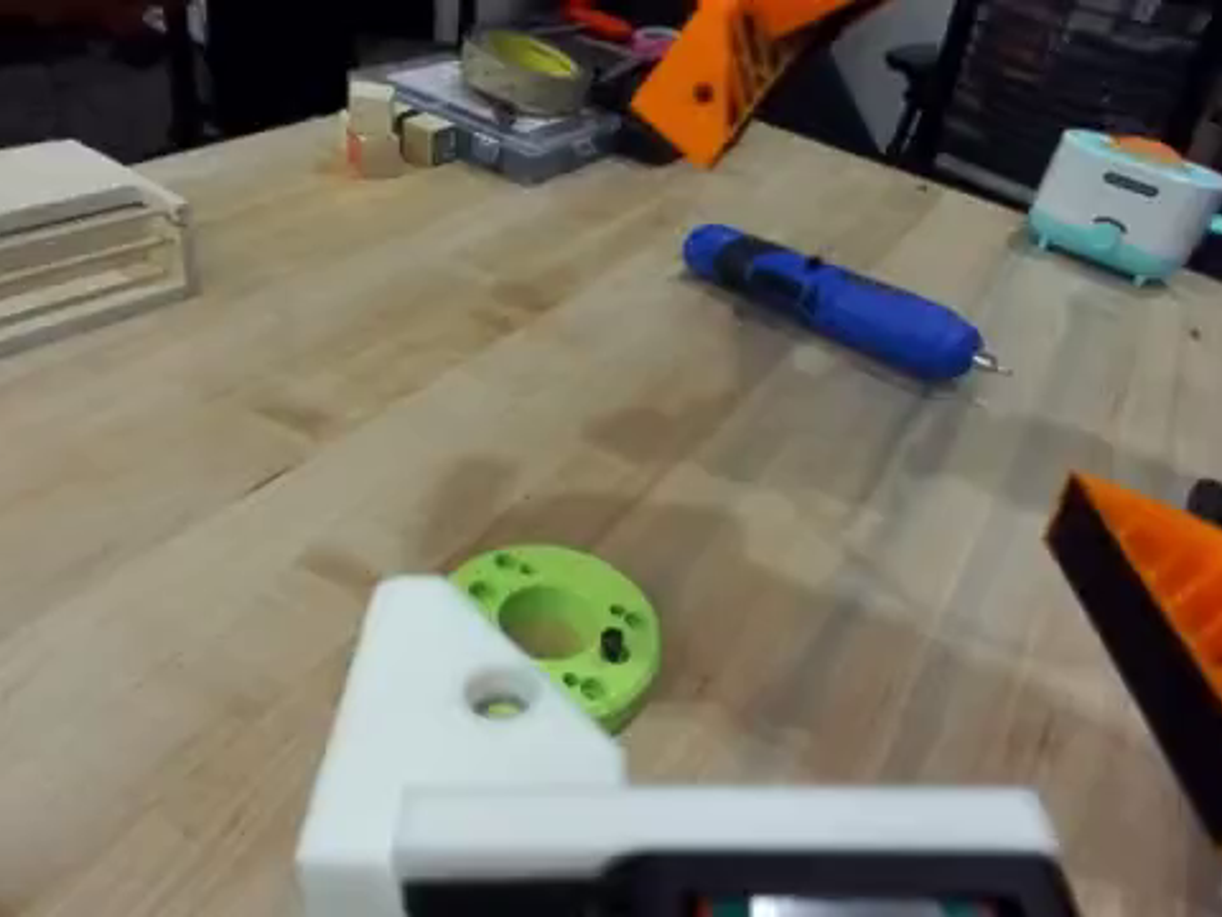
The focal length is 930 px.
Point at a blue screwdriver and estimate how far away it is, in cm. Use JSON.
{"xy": [871, 317], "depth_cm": 57.6}
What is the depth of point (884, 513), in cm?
47.1
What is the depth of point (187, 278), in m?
0.51
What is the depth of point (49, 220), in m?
0.47
